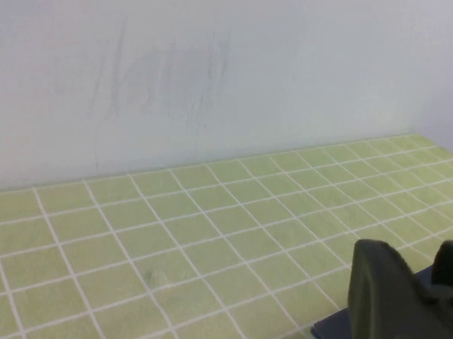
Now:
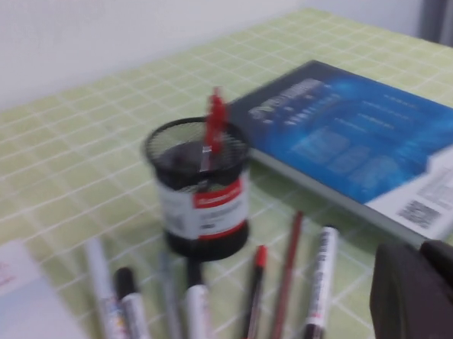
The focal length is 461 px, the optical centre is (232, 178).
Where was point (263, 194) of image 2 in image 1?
out of view
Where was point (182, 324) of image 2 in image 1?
out of view
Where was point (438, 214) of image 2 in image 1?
out of view
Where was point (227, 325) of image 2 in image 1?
out of view
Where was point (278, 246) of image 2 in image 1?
out of view
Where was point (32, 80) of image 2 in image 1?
[56, 156]
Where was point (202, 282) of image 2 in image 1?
out of view
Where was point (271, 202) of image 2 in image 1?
out of view
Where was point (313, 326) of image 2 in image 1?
out of view
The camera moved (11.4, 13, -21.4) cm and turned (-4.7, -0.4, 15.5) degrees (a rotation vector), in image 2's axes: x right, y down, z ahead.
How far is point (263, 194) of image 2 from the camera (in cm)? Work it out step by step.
Same point in image 1: out of view, so can't triangulate
Depth by eye ≈ 48.7 cm
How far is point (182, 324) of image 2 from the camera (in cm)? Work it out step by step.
Same point in image 1: out of view, so can't triangulate
Depth by eye ≈ 36.0 cm
